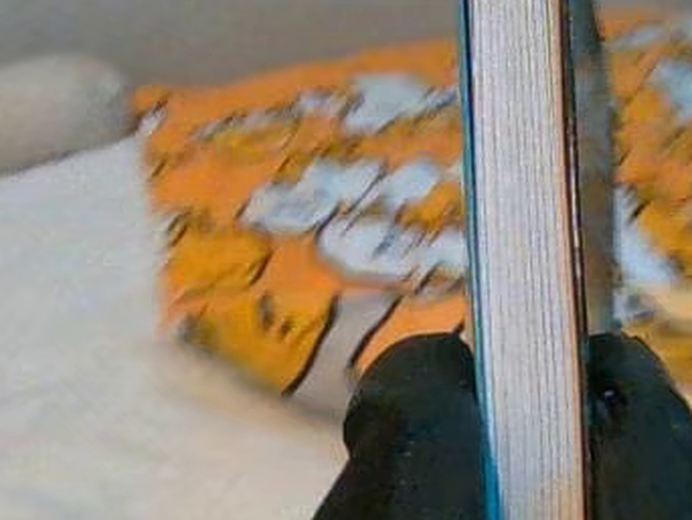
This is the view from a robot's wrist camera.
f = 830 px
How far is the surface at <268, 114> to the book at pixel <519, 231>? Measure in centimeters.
100.3 cm or so.

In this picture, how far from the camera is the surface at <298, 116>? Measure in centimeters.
103.8 cm.

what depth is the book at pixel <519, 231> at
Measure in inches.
I'd estimate 3.1 in.

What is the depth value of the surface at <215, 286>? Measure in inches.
That's 26.5 in.

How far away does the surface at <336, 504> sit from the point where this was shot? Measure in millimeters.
Estimated at 69 mm.

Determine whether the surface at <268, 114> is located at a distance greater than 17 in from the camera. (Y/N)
Y

